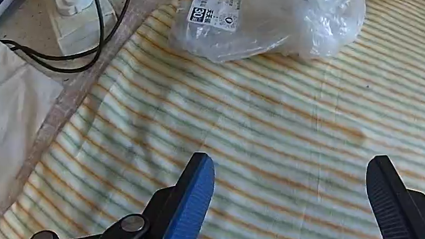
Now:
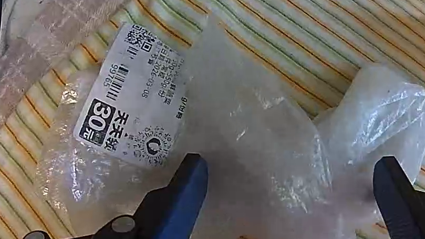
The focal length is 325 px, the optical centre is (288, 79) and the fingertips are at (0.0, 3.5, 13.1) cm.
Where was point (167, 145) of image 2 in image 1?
[236, 20]
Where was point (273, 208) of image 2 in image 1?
[300, 24]
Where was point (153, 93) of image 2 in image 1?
[223, 2]
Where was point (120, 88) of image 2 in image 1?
[206, 2]
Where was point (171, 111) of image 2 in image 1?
[233, 7]
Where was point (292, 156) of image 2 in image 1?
[305, 2]
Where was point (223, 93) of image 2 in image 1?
out of view
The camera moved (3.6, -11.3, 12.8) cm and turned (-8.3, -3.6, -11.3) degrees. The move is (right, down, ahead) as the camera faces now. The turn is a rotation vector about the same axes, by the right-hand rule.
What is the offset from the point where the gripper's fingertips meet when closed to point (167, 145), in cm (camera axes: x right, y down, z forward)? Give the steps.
Same point in image 1: (236, 20)
Lens distortion: large, but it has little effect on this depth
With the camera's turn undone = (236, 20) rotated by (8.3, 3.6, 11.3) degrees = (273, -37)
Disparity in y = -37 − 145 = -182 px
Pixels from centre = -37 − 79 = -116 px
Depth = (focal length × move down − pixels from centre × move ahead) ÷ disparity = (325 × (-11.3) − (-116) × 12.8) ÷ (-182) = (-3672.5 − (-1484.8)) ÷ (-182) = -2187.7 ÷ (-182) = 12.0 cm
Right of the camera ≈ -4.7 cm
Down from the camera ≈ 2.6 cm
Offset = (right, down, depth) − fingertips = (-4.7, 2.6, 12.0) − (0.0, 3.5, 13.1) = (-4.7, -0.9, -1.1) cm
Between the fingers? maybe
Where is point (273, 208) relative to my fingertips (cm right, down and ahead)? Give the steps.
Same point in image 1: (300, 24)
Lens distortion: small
With the camera's turn undone = (300, 24) rotated by (8.3, 3.6, 11.3) degrees = (337, -20)
Disparity in y = -20 − 208 = -228 px
Pixels from centre = -20 − 79 = -99 px
Depth = (focal length × move down − pixels from centre × move ahead) ÷ disparity = (325 × (-11.3) − (-99) × 12.8) ÷ (-228) = (-3672.5 − (-1267.2)) ÷ (-228) = -2405.3 ÷ (-228) = 10.5 cm
Right of the camera ≈ -0.5 cm
Down from the camera ≈ 4.4 cm
Offset = (right, down, depth) − fingertips = (-0.5, 4.4, 10.5) − (0.0, 3.5, 13.1) = (-0.5, 0.9, -2.6) cm
Between the fingers? maybe
